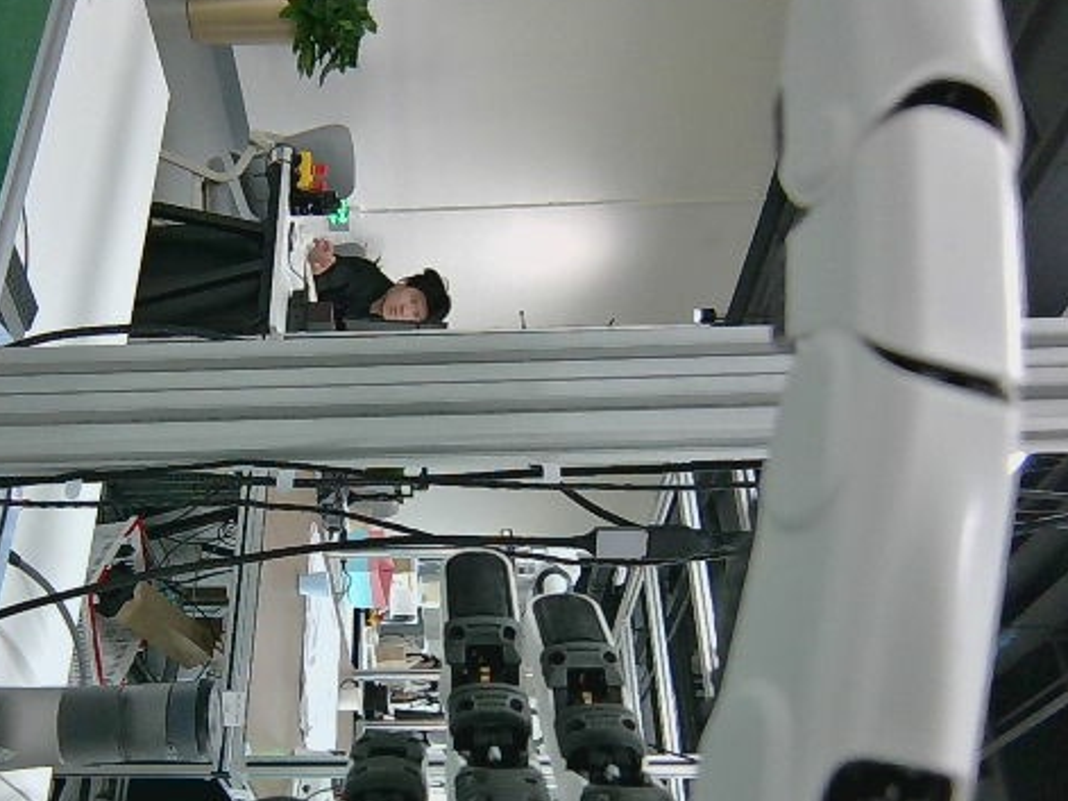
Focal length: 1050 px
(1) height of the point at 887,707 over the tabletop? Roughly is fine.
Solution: Approximately 18 cm
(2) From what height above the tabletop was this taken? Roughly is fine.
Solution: Approximately 15 cm
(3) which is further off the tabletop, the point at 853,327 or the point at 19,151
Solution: The point at 853,327
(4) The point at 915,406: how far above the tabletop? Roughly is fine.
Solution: Approximately 19 cm
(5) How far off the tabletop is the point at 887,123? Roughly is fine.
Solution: Approximately 19 cm
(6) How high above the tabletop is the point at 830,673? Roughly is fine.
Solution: Approximately 18 cm
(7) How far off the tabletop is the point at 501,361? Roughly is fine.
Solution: Approximately 19 cm
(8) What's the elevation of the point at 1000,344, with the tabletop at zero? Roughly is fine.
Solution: Approximately 19 cm
